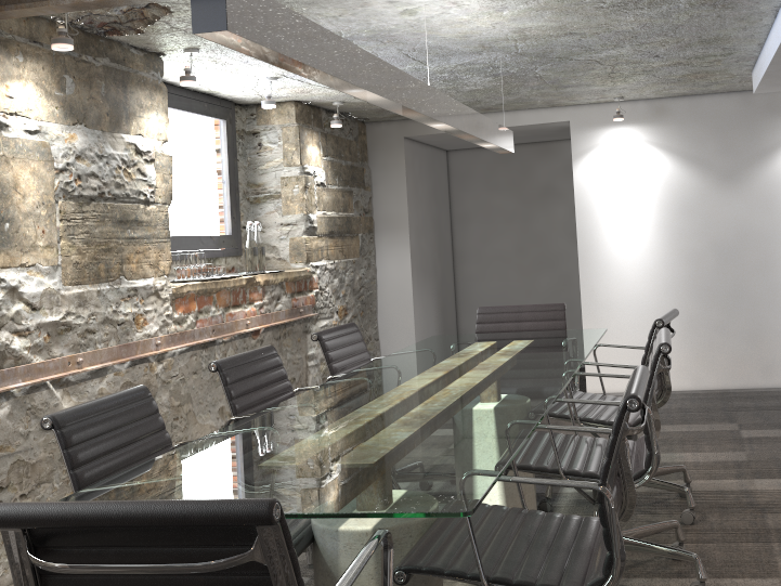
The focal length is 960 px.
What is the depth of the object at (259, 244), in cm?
557.9
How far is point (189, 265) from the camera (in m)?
4.825
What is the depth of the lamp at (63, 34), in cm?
353.4
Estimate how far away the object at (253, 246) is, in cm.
548.7
